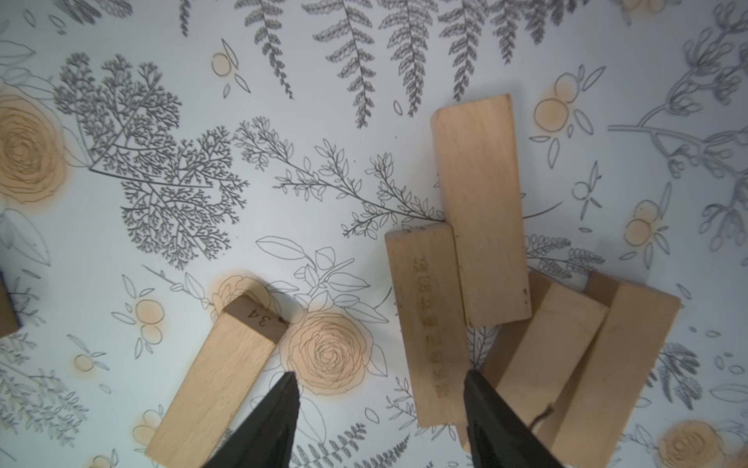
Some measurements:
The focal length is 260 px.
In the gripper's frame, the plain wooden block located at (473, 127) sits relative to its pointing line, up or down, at 0.08 m up.
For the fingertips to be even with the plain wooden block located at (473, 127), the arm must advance 0.03 m.
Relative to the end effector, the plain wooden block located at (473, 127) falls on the right.
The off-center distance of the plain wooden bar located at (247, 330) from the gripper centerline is 0.05 m to the left.
